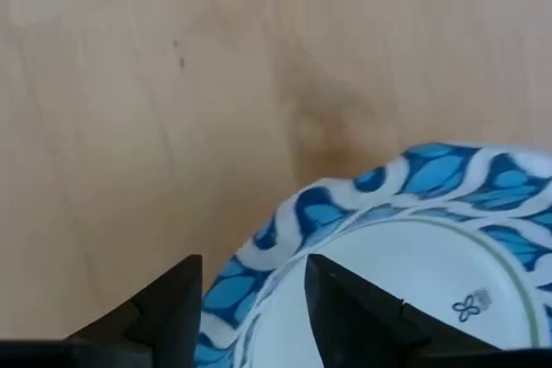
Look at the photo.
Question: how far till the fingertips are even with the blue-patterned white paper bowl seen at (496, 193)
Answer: ~26 mm.

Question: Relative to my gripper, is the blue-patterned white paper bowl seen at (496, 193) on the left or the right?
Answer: Right.

